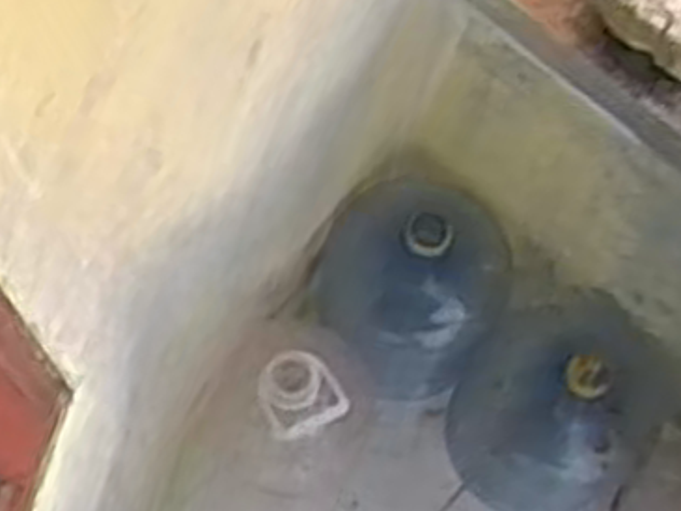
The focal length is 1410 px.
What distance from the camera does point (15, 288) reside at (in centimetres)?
107.2

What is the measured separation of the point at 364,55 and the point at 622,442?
0.722m

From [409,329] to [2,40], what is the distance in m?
1.292

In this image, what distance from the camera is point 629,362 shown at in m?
1.878

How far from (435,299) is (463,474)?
276 mm

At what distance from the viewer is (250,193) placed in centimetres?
154.4

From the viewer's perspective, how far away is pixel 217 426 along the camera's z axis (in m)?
2.057

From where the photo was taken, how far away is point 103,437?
5.110ft

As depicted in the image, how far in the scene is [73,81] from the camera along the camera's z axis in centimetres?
96.3

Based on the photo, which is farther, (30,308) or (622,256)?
(622,256)

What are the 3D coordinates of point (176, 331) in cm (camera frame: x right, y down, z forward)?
(-19.8, 9.1, 168.9)

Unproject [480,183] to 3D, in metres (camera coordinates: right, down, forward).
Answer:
(0.192, -0.099, 1.937)

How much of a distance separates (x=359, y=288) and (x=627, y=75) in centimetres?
78.4

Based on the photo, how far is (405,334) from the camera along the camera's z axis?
2.074 m

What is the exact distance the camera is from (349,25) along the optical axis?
138.5 cm

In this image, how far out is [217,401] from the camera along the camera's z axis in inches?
79.83

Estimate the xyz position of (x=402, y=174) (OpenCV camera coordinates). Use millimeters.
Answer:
(87, -115, 2002)

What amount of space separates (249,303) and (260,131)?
55.8 cm

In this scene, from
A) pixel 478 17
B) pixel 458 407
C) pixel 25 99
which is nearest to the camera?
pixel 25 99

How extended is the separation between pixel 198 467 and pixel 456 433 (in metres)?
0.384

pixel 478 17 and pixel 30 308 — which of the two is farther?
pixel 478 17

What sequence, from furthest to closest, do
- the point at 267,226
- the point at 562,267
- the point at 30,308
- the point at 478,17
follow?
the point at 562,267 → the point at 267,226 → the point at 478,17 → the point at 30,308
